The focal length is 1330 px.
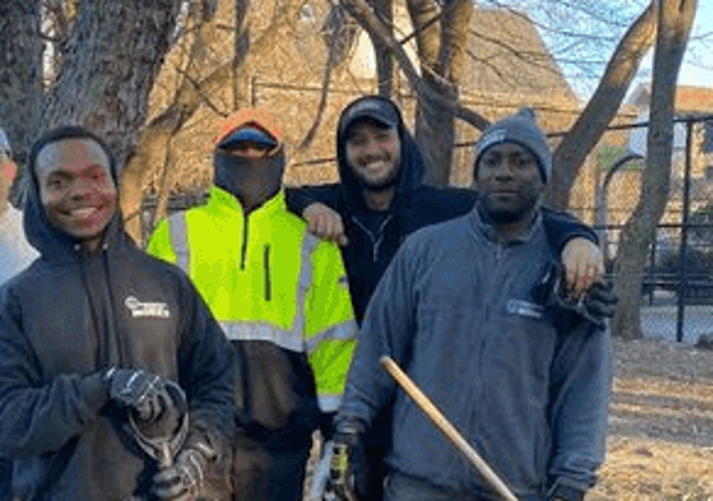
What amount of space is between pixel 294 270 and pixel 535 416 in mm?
858

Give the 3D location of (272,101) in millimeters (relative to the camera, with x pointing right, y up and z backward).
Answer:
(-1420, 2480, -22463)

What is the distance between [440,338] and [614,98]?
27.7 feet

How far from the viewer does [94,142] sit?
133 inches

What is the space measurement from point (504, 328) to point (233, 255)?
0.86 metres

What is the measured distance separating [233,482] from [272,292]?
0.60m

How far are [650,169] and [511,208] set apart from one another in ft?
38.4

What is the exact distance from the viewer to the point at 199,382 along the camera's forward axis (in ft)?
11.5

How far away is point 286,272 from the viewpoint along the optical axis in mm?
4090

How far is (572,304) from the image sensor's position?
3716mm

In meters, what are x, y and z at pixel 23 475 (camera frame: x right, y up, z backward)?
(-0.84, -0.56, -3.26)

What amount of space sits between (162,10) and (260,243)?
1576 millimetres

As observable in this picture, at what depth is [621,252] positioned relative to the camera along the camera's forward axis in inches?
596

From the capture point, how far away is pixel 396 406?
12.9 ft

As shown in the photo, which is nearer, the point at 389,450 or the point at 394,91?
the point at 389,450

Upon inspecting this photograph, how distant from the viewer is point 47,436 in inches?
120

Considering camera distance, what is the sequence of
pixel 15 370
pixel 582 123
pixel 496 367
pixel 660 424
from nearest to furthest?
pixel 15 370 → pixel 496 367 → pixel 660 424 → pixel 582 123

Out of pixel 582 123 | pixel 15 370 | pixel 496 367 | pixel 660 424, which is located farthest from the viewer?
pixel 582 123

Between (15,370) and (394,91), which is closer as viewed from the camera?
(15,370)

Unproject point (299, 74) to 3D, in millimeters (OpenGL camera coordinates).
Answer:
(-847, 2542, -19580)

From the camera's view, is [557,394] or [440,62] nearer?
[557,394]

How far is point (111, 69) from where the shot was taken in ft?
17.4

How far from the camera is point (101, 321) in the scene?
3.28 metres
